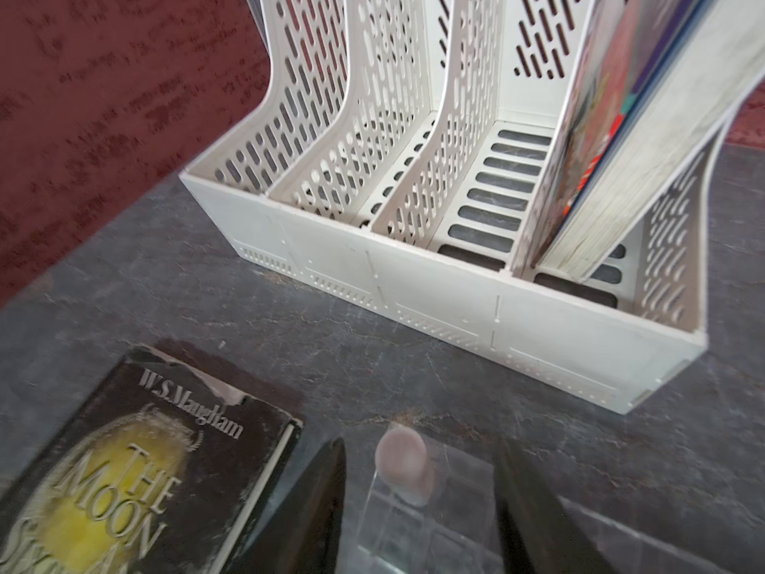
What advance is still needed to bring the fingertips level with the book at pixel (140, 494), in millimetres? 53
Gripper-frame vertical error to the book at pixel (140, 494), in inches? down by 4.1
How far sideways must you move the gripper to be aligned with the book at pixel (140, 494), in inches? left by 6.2
